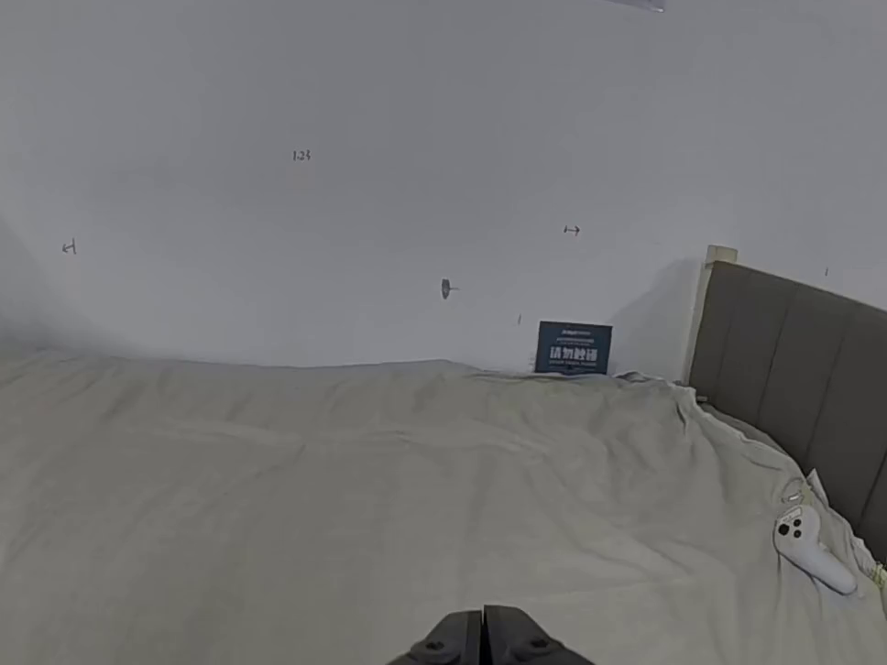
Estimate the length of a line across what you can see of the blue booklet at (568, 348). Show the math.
Actual size: about 17.9 cm
Edges: (536, 346), (610, 351)
Size in pixels = sqrt((610 - 536)^2 + (351 - 346)^2) = 74 px
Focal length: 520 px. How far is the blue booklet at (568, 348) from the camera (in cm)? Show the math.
Distance from the camera = focal length * actual size / size in pixels = 520 * 17.9 / 74 = 125.8 cm
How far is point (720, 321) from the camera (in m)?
1.013
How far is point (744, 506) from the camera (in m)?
0.641
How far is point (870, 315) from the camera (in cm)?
59.2
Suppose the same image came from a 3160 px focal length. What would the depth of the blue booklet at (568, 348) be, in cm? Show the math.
Distance from the camera = focal length * actual size / size in pixels = 3160 * 17.9 / 74 = 764.4 cm
